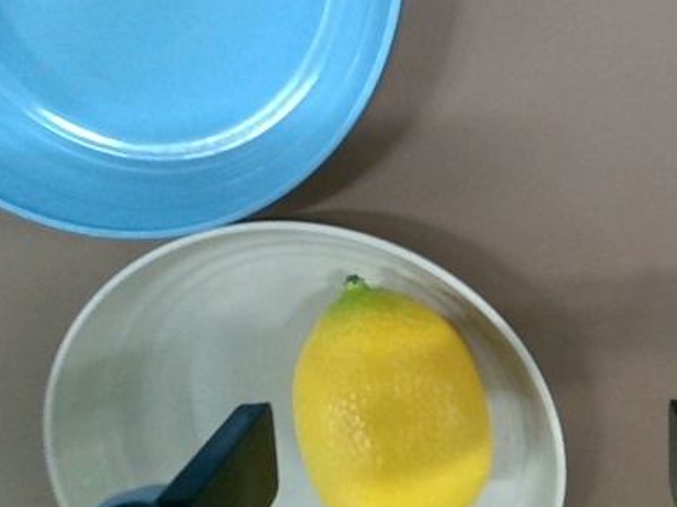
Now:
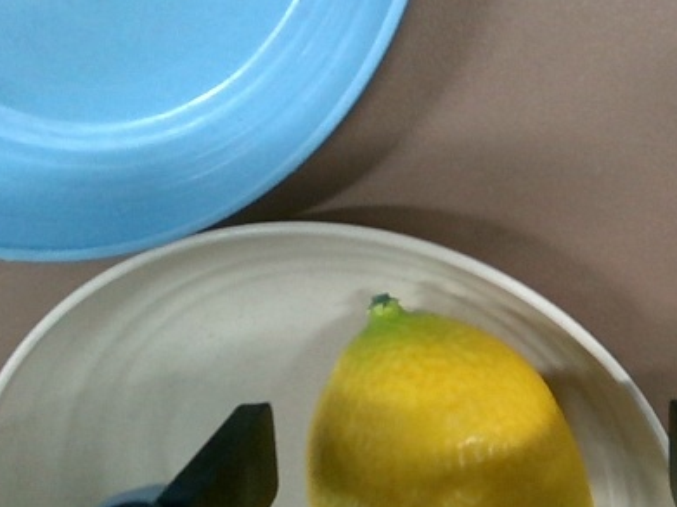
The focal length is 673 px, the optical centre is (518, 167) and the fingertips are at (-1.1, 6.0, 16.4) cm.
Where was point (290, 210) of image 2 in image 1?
[296, 208]
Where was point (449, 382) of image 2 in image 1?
[393, 337]
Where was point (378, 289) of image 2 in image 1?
[350, 271]
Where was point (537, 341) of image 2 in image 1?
[463, 315]
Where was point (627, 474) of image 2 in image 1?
[524, 415]
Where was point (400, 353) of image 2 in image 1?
[362, 316]
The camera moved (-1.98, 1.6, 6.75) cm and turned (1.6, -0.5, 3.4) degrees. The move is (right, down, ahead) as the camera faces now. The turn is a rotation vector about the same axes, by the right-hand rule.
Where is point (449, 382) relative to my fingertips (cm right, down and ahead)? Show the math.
Same point in image 1: (393, 337)
Lens distortion: small
Without the rotation = (393, 337) rotated by (-1.6, 0.5, -3.4) degrees = (409, 364)
Shift in x = 409 − 449 = -40 px
Pixels from centre = 409 − 518 = -109 px
Depth = (focal length × move right − pixels from centre × move ahead) / shift = (673 × (-1.98) − (-109) × 6.75) / (-40) = (-1332.54 − (-735.75)) / (-40) = -596.79 / (-40) = 14.9 cm
Right of the camera = (x − centre x) × depth / focal length = (449 − 518) × 14.9 / 673 = -1.5 cm
Down from the camera = (y − centre y) × depth / focal length = (382 − 167) × 14.9 / 673 = 4.8 cm
Offset = (right, down, depth) − fingertips = (-1.5, 4.8, 14.9) − (-1.1, 6.0, 16.4) = (-0.4, -1.2, -1.5) cm
Between the fingers? maybe
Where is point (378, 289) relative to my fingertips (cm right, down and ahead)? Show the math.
Same point in image 1: (350, 271)
Lens distortion: small
Without the rotation = (350, 271) rotated by (-1.6, 0.5, -3.4) degrees = (362, 300)
Shift in x = 362 − 378 = -16 px
Pixels from centre = 362 − 518 = -156 px
Depth = (focal length × move right − pixels from centre × move ahead) / shift = (673 × (-1.98) − (-156) × 6.75) / (-16) = (-1332.54 − (-1053)) / (-16) = -279.54 / (-16) = 17.5 cm
Right of the camera = (x − centre x) × depth / focal length = (378 − 518) × 17.5 / 673 = -3.6 cm
Down from the camera = (y − centre y) × depth / focal length = (289 − 167) × 17.5 / 673 = 3.2 cm
Offset = (right, down, depth) − fingertips = (-3.6, 3.2, 17.5) − (-1.1, 6.0, 16.4) = (-2.5, -2.8, 1.1) cm
Between the fingers? no
